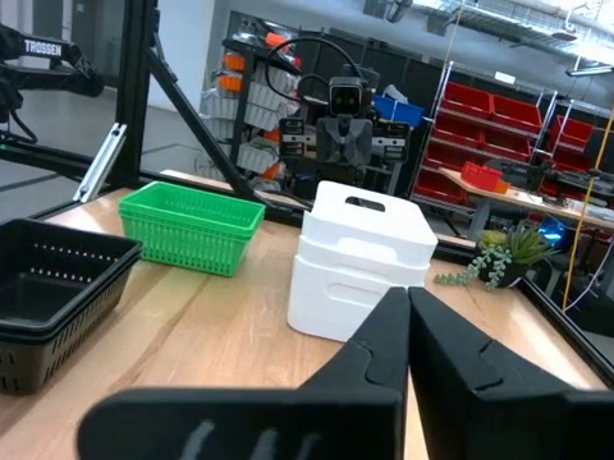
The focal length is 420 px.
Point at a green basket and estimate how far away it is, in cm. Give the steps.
Location: (193, 225)
Endpoints: (119, 213), (249, 241)
Size in the image = sqrt((249 - 119)^2 + (241 - 213)^2) = 133 px
Physical size ≈ 14.3 cm
Distance = focal length * physical size / size in the image = 420 * 14.3 / 133 = 45.2 cm
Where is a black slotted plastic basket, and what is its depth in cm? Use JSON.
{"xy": [40, 272], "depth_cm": 37.3}
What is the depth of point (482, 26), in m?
4.318
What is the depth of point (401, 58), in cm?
397.3
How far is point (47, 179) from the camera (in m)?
2.876
